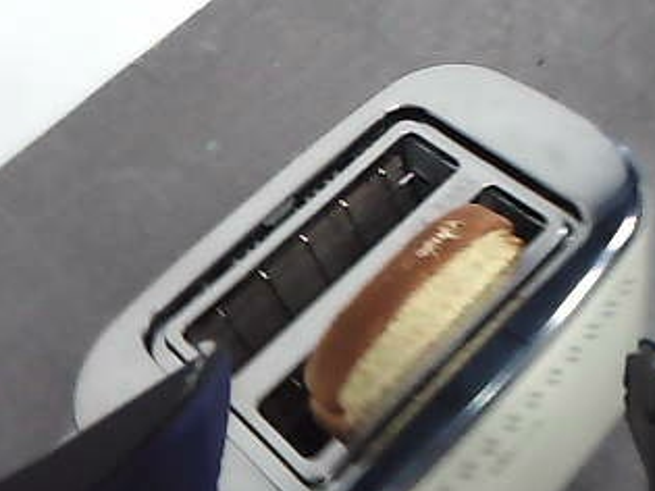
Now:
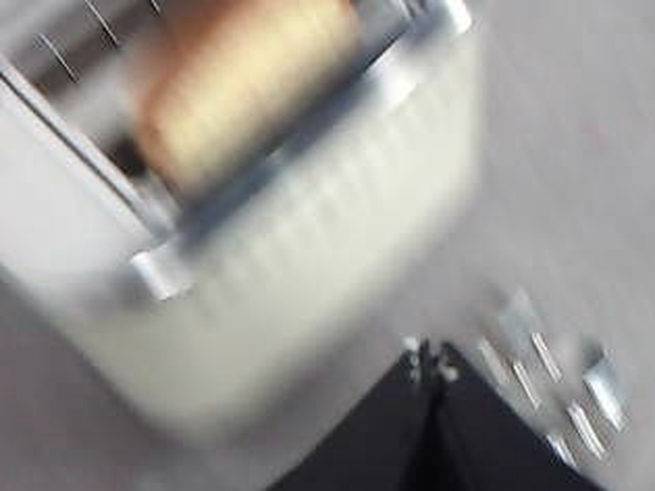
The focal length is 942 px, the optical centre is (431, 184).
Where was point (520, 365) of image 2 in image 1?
out of view
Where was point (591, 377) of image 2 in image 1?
out of view
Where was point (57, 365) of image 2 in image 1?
out of view
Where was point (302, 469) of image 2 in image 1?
on the gripper
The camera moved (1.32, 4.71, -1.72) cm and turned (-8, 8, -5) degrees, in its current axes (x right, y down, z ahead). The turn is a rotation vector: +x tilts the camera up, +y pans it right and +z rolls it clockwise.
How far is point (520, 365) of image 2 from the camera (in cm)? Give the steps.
Same point in image 1: out of view, so can't triangulate
Depth by eye ≈ 53.1 cm
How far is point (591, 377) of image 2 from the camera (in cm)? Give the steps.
Same point in image 1: out of view, so can't triangulate
Depth by eye ≈ 52.6 cm
